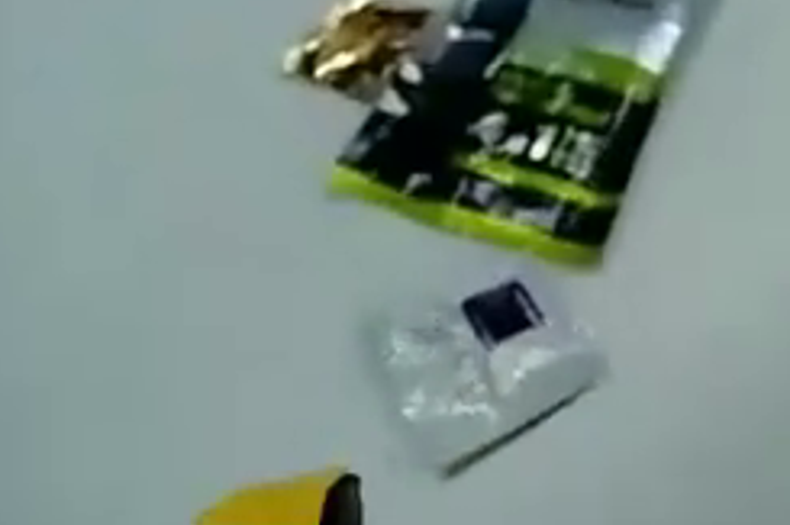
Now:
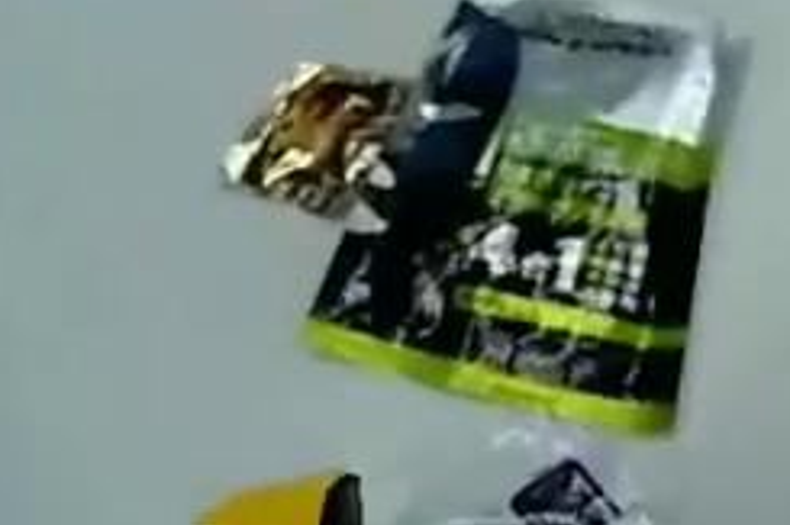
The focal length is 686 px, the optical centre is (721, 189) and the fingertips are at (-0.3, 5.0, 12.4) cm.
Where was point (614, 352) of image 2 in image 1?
[565, 207]
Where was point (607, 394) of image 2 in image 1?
[554, 236]
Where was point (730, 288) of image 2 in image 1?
[664, 183]
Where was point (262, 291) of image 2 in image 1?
[297, 155]
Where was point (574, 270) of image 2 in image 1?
[546, 147]
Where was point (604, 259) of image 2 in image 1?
[570, 142]
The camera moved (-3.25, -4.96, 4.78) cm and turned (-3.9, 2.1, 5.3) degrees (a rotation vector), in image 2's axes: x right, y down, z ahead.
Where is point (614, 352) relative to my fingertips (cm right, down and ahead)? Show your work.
In image 1: (565, 207)
Lens distortion: small
Without the rotation = (565, 207) rotated by (3.9, -2.1, -5.3) degrees = (539, 176)
Shift in y = 176 - 352 = -176 px
Pixels from centre = 176 - 189 = -13 px
Depth = (focal length × move down - pixels from centre × move ahead) / shift = (686 × (-4.96) - (-13) × 4.78) / (-176) = (-3402.56 - (-62.14)) / (-176) = -3340.42 / (-176) = 19.0 cm
Right of the camera ≈ -3.1 cm
Down from the camera ≈ 4.7 cm
From the fingertips = (right, down, depth) - fingertips = (-3.1, 4.7, 19.0) - (-0.3, 5.0, 12.4) = (-2.8, -0.3, 6.6) cm
Between the fingers? no
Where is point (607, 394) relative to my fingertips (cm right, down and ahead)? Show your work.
In image 1: (554, 236)
Lens distortion: small
Without the rotation = (554, 236) rotated by (3.9, -2.1, -5.3) degrees = (531, 206)
Shift in y = 206 - 394 = -188 px
Pixels from centre = 206 - 189 = 17 px
Depth = (focal length × move down - pixels from centre × move ahead) / shift = (686 × (-4.96) - 17 × 4.78) / (-188) = (-3402.56 - 81.26) / (-188) = -3483.82 / (-188) = 18.5 cm
Right of the camera ≈ -3.2 cm
Down from the camera ≈ 5.8 cm
From the fingertips = (right, down, depth) - fingertips = (-3.2, 5.8, 18.5) - (-0.3, 5.0, 12.4) = (-2.9, 0.8, 6.1) cm
Between the fingers? no
